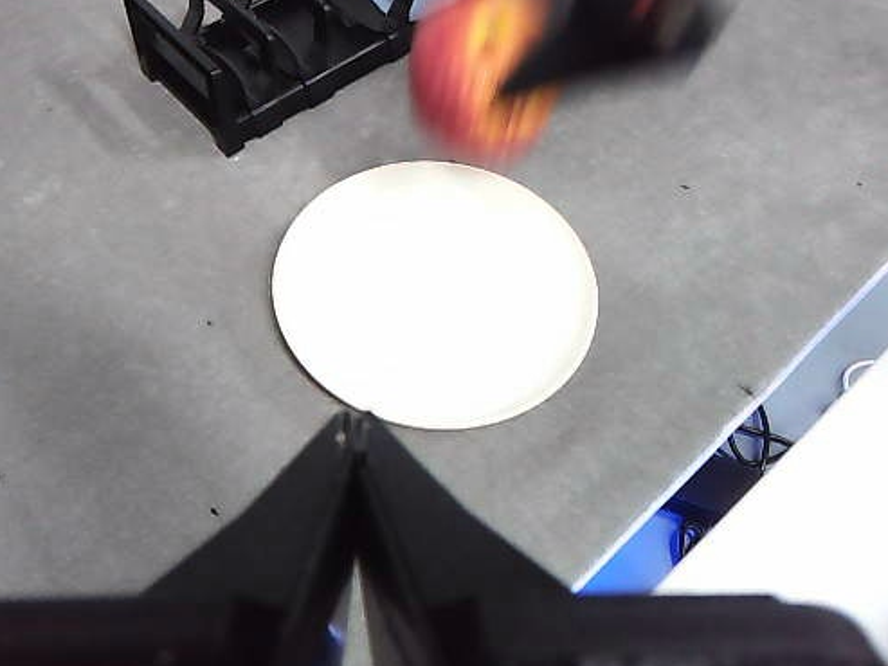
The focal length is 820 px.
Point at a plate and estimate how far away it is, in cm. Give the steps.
Pixel: (434, 294)
Opposite edges: (271, 295), (598, 295)
Apparent span = 598 - 271 = 327 px
Physical span ≈ 20.3 cm
Distance = focal length × physical span / apparent span = 820 × 20.3 / 327 = 50.9 cm
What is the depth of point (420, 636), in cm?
7.6
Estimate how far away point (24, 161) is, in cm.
59.5
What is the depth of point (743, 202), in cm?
57.0
